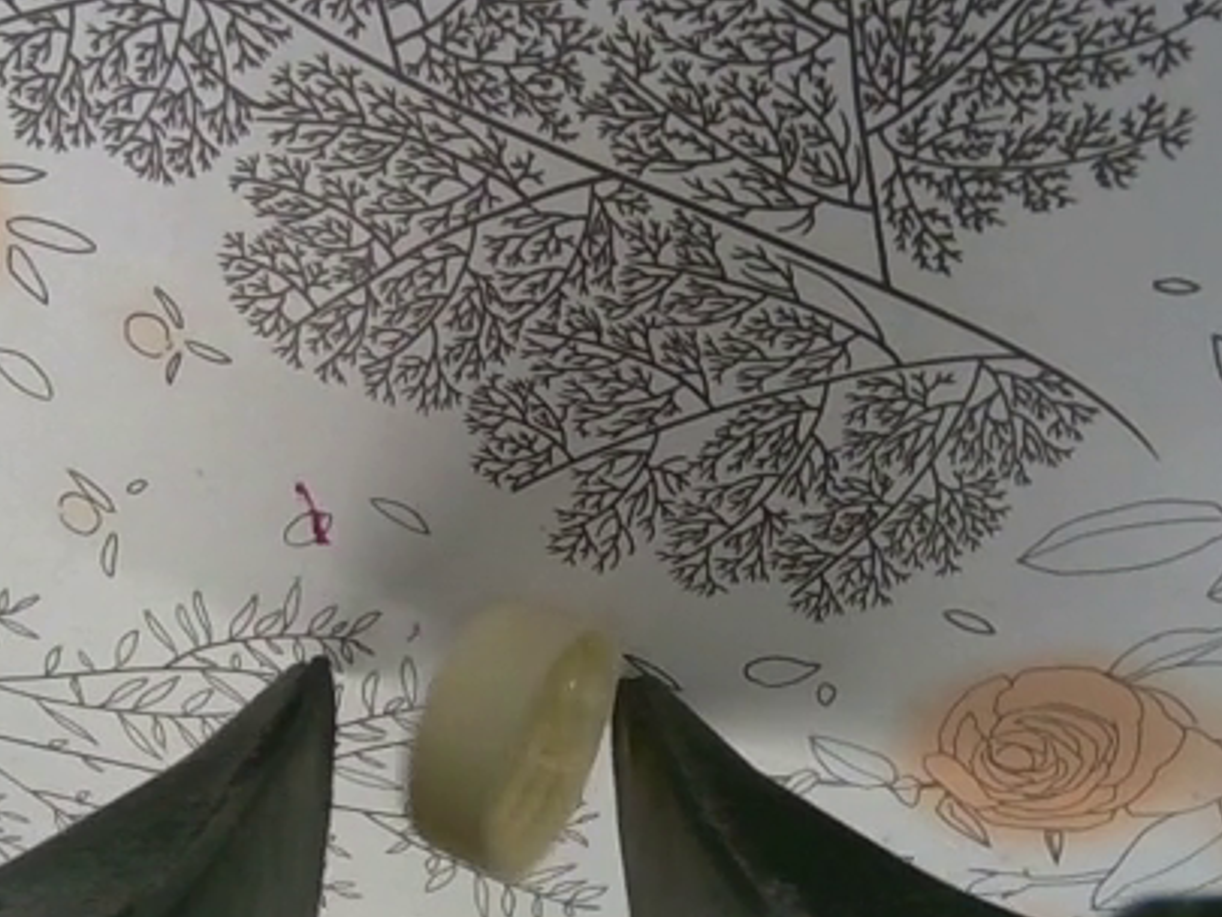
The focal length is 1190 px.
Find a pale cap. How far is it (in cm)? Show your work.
Location: (520, 737)
Endpoints: (461, 859), (555, 610)
Apparent span = sqrt((555 - 461)^2 + (859 - 610)^2) = 266 px
Real span ≈ 3.1 cm
Distance = focal length * real span / apparent span = 1190 * 3.1 / 266 = 13.9 cm
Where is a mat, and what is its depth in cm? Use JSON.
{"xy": [722, 272], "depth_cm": 11.9}
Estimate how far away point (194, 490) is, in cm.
14.5
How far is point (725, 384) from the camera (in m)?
0.125
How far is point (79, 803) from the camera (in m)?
0.181
